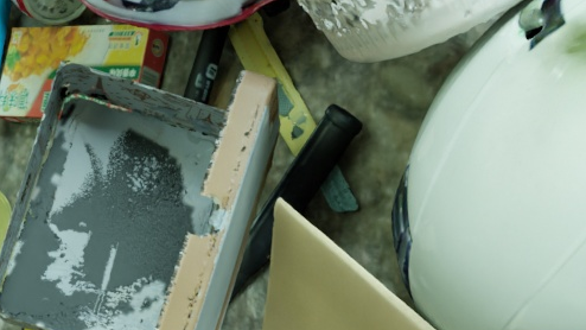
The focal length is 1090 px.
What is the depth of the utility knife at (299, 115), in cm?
76.2
